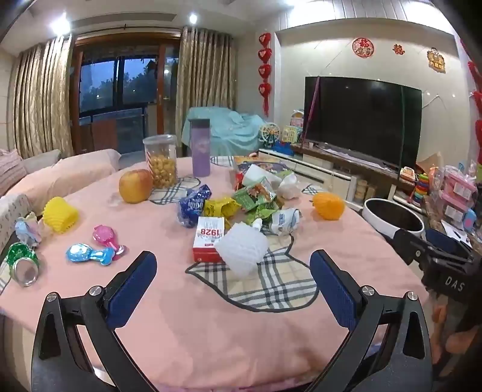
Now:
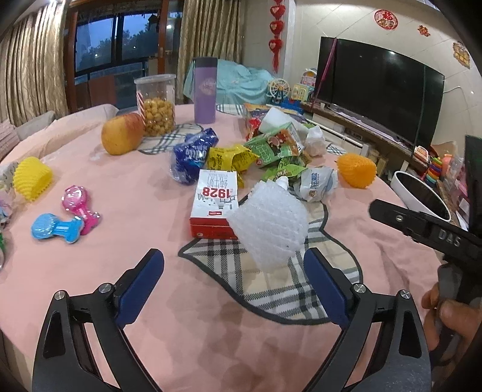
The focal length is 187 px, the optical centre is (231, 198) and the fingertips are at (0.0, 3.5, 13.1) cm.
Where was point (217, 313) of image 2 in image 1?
[210, 306]
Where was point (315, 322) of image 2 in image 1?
[277, 311]
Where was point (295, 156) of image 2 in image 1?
[271, 202]
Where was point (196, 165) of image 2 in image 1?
[196, 214]
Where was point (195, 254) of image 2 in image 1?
[197, 271]
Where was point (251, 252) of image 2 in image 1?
[232, 268]
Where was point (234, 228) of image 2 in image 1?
[219, 253]
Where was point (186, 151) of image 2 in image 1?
[188, 203]
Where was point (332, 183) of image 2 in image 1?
[296, 220]
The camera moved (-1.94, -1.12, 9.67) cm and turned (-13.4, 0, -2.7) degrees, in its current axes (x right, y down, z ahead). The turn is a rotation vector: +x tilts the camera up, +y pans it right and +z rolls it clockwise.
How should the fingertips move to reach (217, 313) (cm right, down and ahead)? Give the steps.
In image 1: (210, 306)
Lens distortion: noticeable, but triangulation still works here
Without the rotation = (210, 306) rotated by (13.4, 0, 2.7) degrees = (208, 253)
Parallax in y = 253 - 313 = -60 px
Pixels from centre = 253 - 198 = 55 px
Depth = (focal length * move down - pixels from centre * move ahead) / parallax = (187 * (-1.12) - 55 * 9.67) / (-60) = (-209.44 - 531.85) / (-60) = -741.29 / (-60) = 12.4 cm
Right of the camera ~ -1.1 cm
Down from the camera ~ 8.9 cm
From the fingertips = (right, down, depth) - fingertips = (-1.1, 8.9, 12.4) - (0.0, 3.5, 13.1) = (-1.1, 5.4, -0.7) cm
If I closed now, would that point be between the fingertips? no
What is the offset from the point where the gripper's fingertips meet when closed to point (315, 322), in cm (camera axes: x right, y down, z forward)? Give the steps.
In image 1: (277, 311)
Lens distortion: too large to triangulate
Depth ~ 11.6 cm
Right of the camera ~ 6.9 cm
Down from the camera ~ 10.1 cm
From the fingertips = (right, down, depth) - fingertips = (6.9, 10.1, 11.6) - (0.0, 3.5, 13.1) = (6.9, 6.6, -1.5) cm
If I closed now, would that point be between the fingertips? no
